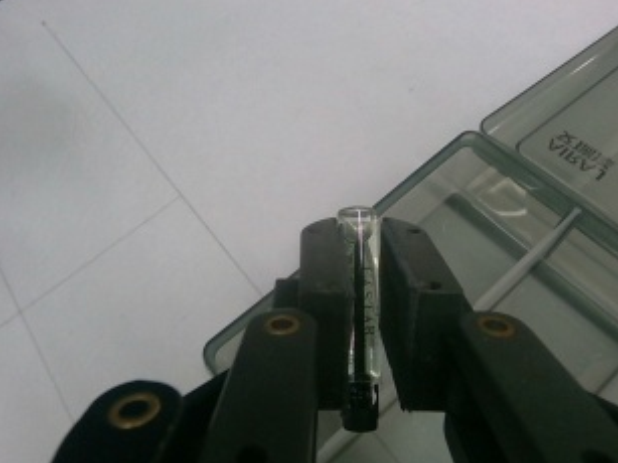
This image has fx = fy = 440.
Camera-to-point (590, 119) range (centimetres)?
About 20.0 centimetres.

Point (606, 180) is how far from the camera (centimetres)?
About 19.2 centimetres.

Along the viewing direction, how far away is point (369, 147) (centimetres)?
About 22.1 centimetres.

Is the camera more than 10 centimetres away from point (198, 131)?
Yes.

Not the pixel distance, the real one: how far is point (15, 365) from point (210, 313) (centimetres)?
About 9.1 centimetres.

